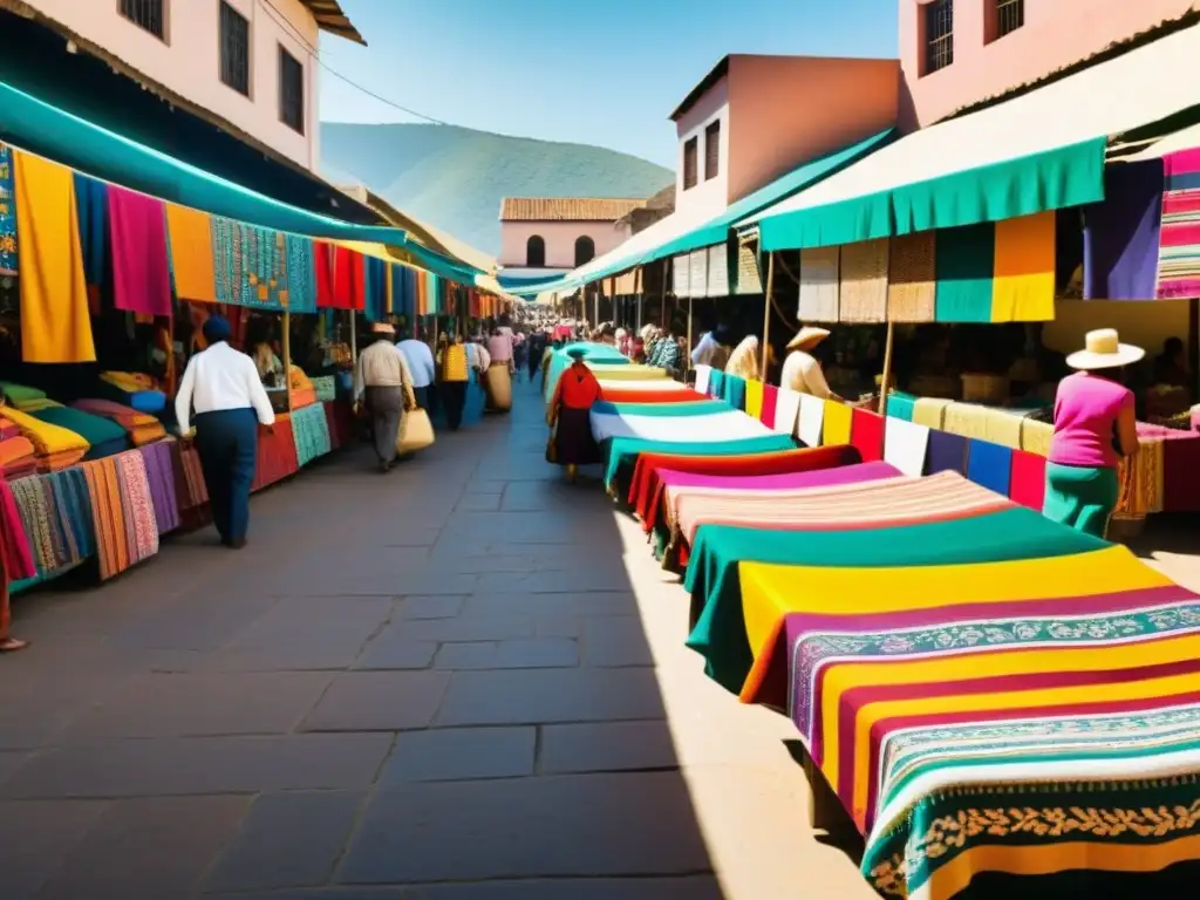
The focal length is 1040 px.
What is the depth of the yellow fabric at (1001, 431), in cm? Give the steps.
Opposite edges: (1004, 409), (1004, 446)
True span ≈ 28.3 cm
Span in the image = 446 - 409 = 37 px
Depth = focal length · true span / span in the image = 1040 · 28.3 / 37 = 795.5 cm
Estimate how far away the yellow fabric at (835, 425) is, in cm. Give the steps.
Opposite edges: (837, 401), (834, 444)
True span ≈ 31.4 cm
Span in the image = √((837 - 834)² + (444 - 401)²) = 43 px
Depth = focal length · true span / span in the image = 1040 · 31.4 / 43 = 759.4 cm
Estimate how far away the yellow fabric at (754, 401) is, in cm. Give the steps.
Opposite edges: (756, 380), (753, 416)
True span ≈ 34.1 cm
Span in the image = √((756 - 753)² + (416 - 380)²) = 36 px
Depth = focal length · true span / span in the image = 1040 · 34.1 / 36 = 985.1 cm
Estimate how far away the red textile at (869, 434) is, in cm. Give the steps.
Opposite edges: (867, 410), (865, 461)
True span ≈ 34.1 cm
Span in the image = √((867 - 865)² + (461 - 410)²) = 51 px
Depth = focal length · true span / span in the image = 1040 · 34.1 / 51 = 695.4 cm
